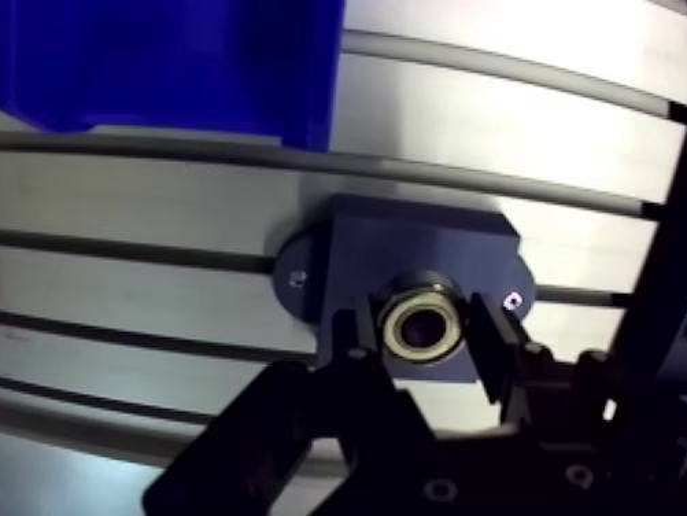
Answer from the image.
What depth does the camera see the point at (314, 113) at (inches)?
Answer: ~5.4 inches
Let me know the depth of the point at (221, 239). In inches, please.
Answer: ~8.9 inches
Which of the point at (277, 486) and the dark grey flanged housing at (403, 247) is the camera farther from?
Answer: The dark grey flanged housing at (403, 247)
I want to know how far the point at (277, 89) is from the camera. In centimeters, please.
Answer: ~17.4 centimeters
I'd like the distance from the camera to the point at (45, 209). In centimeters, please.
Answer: ~21.7 centimeters
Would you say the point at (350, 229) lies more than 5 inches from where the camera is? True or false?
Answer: True
